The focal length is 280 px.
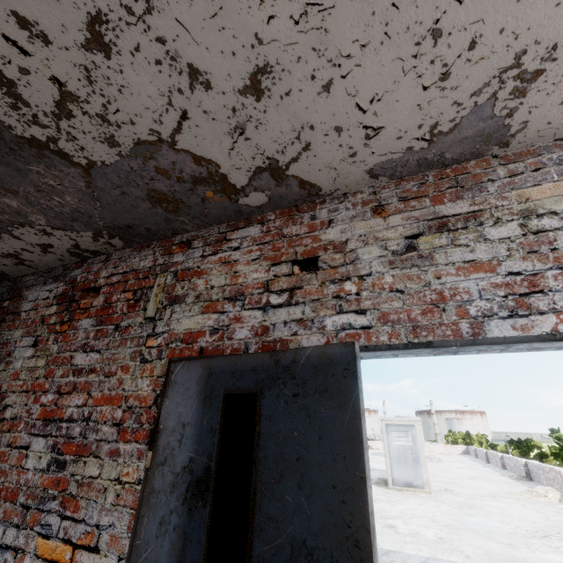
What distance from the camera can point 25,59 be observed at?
3.96 feet

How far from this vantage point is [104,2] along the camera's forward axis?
3.39 ft

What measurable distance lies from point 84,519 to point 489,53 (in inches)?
115

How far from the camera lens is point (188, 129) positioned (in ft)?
4.82

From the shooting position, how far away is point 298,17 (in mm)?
1051

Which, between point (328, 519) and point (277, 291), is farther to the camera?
point (277, 291)

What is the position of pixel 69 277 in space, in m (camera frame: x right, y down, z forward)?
(-2.00, -0.04, 2.66)

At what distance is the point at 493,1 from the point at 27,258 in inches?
146

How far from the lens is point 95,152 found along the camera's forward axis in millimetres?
1617

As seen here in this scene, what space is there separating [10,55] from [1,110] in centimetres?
35

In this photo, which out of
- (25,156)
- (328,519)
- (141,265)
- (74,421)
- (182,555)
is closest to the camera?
(328,519)

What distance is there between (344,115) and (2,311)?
12.0 ft

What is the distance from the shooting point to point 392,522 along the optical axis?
642cm

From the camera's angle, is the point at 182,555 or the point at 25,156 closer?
the point at 182,555

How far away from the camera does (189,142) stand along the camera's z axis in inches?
60.6

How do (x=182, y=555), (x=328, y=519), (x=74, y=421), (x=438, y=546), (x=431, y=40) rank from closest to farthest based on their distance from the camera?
(x=328, y=519) < (x=431, y=40) < (x=182, y=555) < (x=74, y=421) < (x=438, y=546)

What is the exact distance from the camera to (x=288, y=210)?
1.95 m

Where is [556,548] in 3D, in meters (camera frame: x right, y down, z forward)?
(5.15, 5.00, 5.27)

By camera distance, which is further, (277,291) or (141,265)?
(141,265)

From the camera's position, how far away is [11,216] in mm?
2166

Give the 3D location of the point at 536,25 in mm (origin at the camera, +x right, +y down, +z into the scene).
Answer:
(947, -954, 1047)

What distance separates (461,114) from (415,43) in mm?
435

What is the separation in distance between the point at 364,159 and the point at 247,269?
96 centimetres
